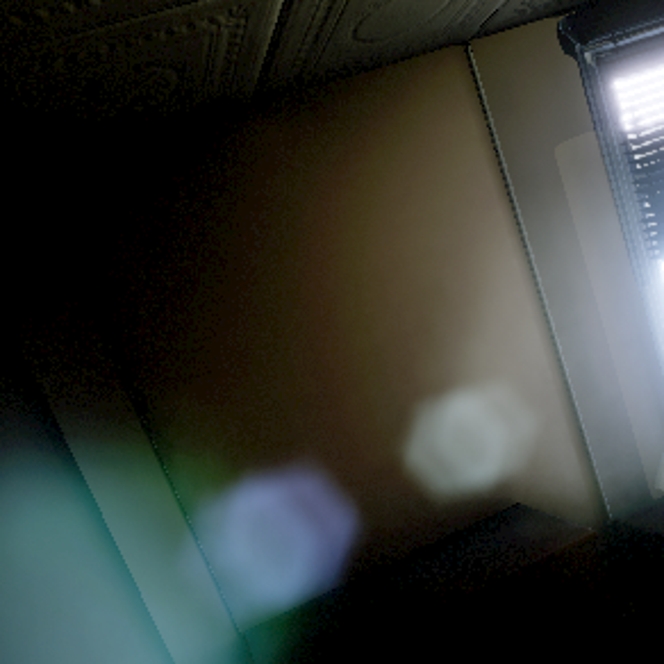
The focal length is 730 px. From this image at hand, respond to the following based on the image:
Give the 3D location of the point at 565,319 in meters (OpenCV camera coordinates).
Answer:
(1.11, -0.04, 3.48)

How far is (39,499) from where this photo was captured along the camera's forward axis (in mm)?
2908

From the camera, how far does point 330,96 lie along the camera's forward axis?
3.28 metres

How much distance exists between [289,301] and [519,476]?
1352 millimetres

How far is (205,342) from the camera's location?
3.10m

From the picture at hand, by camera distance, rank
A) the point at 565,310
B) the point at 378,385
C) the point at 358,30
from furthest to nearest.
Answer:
the point at 565,310
the point at 378,385
the point at 358,30

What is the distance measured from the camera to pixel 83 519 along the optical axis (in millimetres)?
2937

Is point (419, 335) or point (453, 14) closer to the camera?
point (453, 14)

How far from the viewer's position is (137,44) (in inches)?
88.8

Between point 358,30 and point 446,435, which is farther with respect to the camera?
point 446,435

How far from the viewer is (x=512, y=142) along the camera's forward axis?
3463 mm

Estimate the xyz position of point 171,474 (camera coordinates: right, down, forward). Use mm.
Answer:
(-669, 606, 3027)

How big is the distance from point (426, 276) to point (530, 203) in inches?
24.0

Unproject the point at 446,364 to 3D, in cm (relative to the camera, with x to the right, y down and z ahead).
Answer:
(52, 17, 333)

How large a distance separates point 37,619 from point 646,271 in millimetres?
3174

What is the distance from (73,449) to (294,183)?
141 cm

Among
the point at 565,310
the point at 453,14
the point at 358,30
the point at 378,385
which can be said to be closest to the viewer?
the point at 358,30

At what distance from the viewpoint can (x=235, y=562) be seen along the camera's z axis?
3056mm

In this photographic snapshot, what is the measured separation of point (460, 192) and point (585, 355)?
0.97 meters

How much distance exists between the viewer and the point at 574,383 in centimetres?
347

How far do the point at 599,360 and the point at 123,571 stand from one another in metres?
2.40

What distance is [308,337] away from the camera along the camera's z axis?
10.5 feet

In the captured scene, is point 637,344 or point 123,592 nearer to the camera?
point 123,592
